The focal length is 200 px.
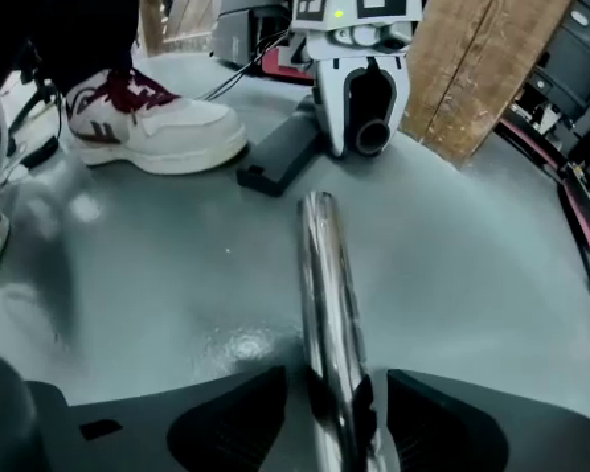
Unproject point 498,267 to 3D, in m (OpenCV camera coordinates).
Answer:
(0.215, 0.025, 0.145)

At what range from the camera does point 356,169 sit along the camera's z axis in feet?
0.708

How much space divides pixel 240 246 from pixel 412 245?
0.477 ft

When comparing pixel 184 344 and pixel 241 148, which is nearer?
pixel 184 344

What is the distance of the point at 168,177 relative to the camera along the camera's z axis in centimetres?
20.7

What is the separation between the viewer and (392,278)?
5.46 inches

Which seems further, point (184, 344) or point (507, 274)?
point (507, 274)

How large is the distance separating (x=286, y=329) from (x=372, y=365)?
2.37 inches

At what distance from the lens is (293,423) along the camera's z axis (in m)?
0.084

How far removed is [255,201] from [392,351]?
0.163m

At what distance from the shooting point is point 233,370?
0.337 feet

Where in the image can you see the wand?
[328,315]

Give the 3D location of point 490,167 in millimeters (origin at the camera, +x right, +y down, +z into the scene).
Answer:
(367, -156, 277)

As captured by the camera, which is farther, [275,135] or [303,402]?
[275,135]

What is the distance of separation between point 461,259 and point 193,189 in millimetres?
269

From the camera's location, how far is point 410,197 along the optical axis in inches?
7.67

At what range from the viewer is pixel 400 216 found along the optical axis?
0.178 metres

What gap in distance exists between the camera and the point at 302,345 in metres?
0.112
